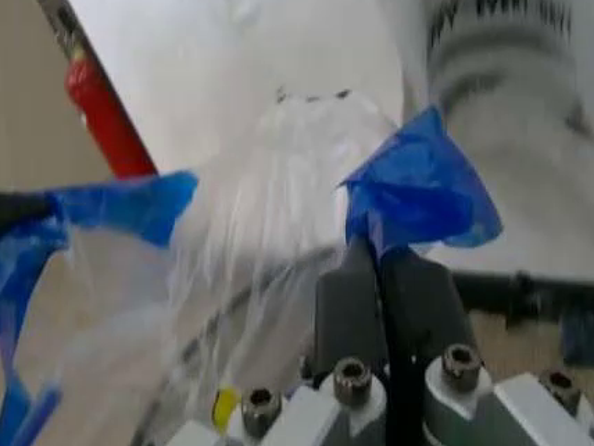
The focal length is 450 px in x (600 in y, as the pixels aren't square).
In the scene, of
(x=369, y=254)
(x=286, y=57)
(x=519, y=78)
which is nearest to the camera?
(x=369, y=254)

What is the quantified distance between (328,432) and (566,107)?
0.382m

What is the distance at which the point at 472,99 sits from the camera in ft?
1.488

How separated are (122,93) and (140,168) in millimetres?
145

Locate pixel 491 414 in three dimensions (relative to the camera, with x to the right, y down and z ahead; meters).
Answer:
(0.034, 0.025, 0.074)

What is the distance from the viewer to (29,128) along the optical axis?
1925 millimetres

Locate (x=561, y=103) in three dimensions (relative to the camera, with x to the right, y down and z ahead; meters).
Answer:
(0.225, -0.076, 0.371)

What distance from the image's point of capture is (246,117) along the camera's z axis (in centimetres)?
73.3

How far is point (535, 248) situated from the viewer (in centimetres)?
50.8

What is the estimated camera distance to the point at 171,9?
2.347ft

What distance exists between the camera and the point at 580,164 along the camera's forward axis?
15.10 inches

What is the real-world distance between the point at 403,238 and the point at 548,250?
17.76 inches

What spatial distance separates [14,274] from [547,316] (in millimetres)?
537

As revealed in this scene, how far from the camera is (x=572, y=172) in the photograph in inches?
16.06

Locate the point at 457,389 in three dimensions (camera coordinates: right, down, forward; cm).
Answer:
(3.1, 2.4, 8.4)

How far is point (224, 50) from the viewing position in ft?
2.252

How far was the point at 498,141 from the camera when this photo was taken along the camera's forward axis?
45.7cm

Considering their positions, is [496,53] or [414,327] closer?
[414,327]

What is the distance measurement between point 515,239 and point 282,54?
349 mm

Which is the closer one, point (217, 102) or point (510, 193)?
point (510, 193)

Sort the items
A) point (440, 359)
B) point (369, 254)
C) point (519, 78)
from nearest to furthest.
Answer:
point (440, 359), point (369, 254), point (519, 78)

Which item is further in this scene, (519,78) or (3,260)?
(519,78)

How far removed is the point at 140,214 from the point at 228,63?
416 mm
